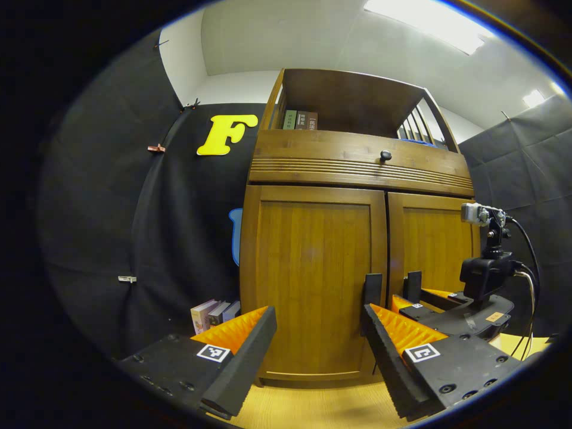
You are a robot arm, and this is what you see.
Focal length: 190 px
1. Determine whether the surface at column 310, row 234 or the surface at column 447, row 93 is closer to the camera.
The surface at column 310, row 234
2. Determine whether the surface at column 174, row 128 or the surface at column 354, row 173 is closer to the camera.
The surface at column 354, row 173
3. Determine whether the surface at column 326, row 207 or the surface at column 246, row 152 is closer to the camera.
The surface at column 326, row 207
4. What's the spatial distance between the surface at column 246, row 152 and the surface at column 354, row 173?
678 millimetres
